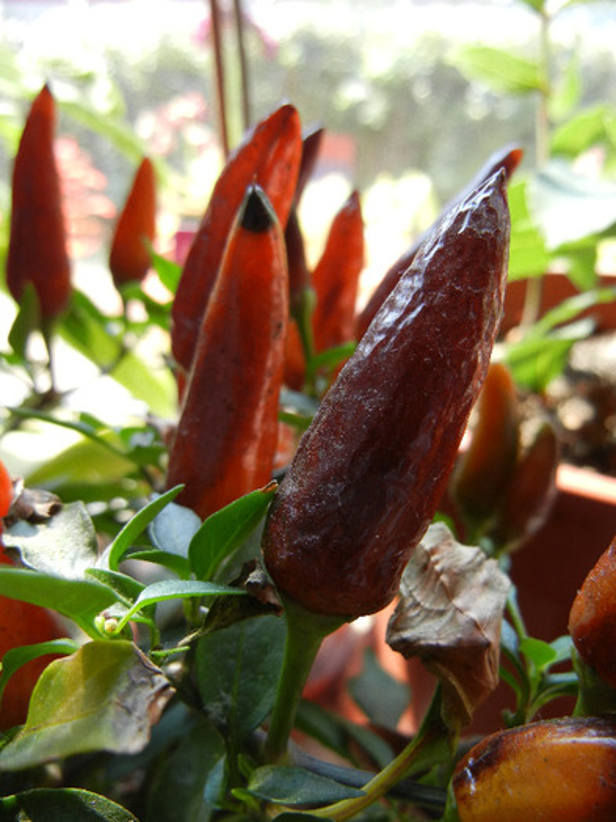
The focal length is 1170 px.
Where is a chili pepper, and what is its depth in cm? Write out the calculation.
Position in the image: (392, 423)
Edges: (308, 608), (502, 173)
Apparent size = sqrt((502 - 308)^2 + (608 - 173)^2) = 476 px
Real size ≈ 4.3 cm
Distance from the camera = focal length * real size / apparent size = 1170 * 4.3 / 476 = 10.6 cm
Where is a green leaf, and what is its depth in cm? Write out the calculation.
Position in the image: (176, 594)
Edges: (119, 620), (243, 591)
Apparent size = sqrt((243 - 119)^2 + (620 - 591)^2) = 127 px
Real size ≈ 1.1 cm
Distance from the camera = focal length * real size / apparent size = 1170 * 1.1 / 127 = 10.1 cm
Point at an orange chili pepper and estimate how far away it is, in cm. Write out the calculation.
Position in the image: (237, 370)
Edges: (209, 514), (262, 191)
Apparent size = sqrt((262 - 209)^2 + (514 - 191)^2) = 327 px
Real size ≈ 3.6 cm
Distance from the camera = focal length * real size / apparent size = 1170 * 3.6 / 327 = 12.9 cm
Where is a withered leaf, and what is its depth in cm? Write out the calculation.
Position in the image: (452, 619)
Edges: (439, 523), (464, 724)
Apparent size = sqrt((464 - 439)^2 + (724 - 523)^2) = 203 px
Real size ≈ 2.0 cm
Distance from the camera = focal length * real size / apparent size = 1170 * 2.0 / 203 = 11.5 cm
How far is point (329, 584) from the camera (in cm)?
10.5
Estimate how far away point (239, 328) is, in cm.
12.7
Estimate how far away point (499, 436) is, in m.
0.172
